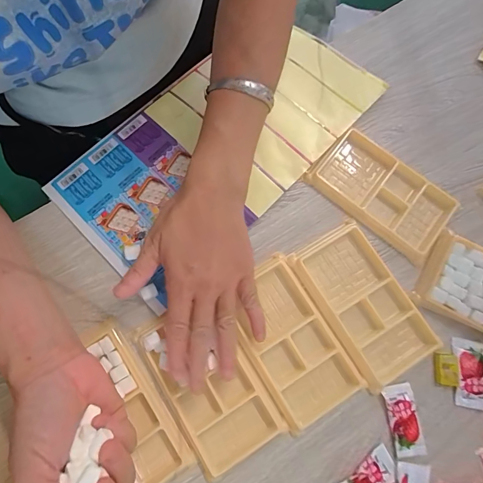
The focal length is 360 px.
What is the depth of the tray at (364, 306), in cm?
33.8
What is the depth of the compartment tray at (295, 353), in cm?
32.8
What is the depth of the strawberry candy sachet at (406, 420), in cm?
31.0
